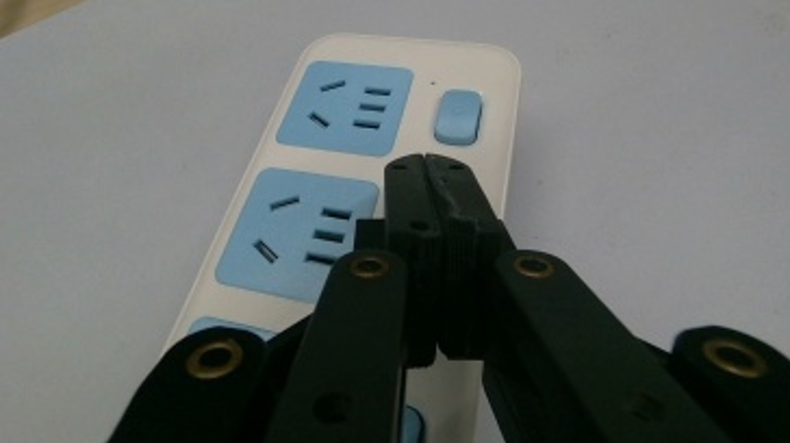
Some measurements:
| the blue switch located at (463, 103) grasp width | 0.01 m. |
| the blue switch located at (463, 103) depth from viewpoint | 0.13 m. |
